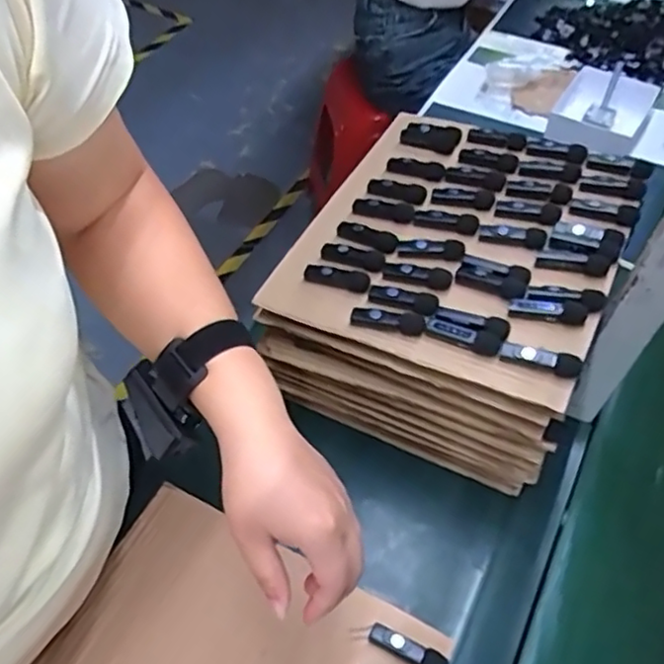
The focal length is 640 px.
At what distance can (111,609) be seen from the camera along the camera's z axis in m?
0.55

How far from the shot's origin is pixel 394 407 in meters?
0.63

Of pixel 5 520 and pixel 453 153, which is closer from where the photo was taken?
pixel 5 520

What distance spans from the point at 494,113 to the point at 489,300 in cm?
63.7

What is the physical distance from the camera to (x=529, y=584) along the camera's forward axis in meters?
0.61

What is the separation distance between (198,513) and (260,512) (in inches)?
9.12

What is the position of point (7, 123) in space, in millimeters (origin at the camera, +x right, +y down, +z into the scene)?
(-129, -83, 254)

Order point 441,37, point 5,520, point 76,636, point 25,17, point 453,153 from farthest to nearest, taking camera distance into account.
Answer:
point 441,37
point 453,153
point 76,636
point 5,520
point 25,17

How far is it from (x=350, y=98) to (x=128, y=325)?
1.27m

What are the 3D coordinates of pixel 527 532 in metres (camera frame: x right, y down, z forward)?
(0.193, 0.198, 0.634)

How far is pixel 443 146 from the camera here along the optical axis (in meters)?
0.75

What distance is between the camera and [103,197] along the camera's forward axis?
0.41m

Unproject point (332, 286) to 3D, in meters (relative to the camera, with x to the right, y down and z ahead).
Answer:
(0.000, -0.044, 0.616)

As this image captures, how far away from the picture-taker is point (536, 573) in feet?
2.03

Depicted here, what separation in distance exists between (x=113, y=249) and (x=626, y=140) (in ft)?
2.65

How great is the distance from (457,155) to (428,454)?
336 mm

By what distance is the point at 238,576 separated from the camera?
0.57 m

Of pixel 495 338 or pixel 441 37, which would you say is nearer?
pixel 495 338

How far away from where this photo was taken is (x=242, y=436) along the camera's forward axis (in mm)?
405

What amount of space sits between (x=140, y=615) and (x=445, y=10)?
1.27m

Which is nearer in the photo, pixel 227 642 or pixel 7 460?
pixel 7 460

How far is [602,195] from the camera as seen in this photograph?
2.149 feet

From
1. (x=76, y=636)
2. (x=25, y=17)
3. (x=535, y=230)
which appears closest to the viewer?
(x=25, y=17)
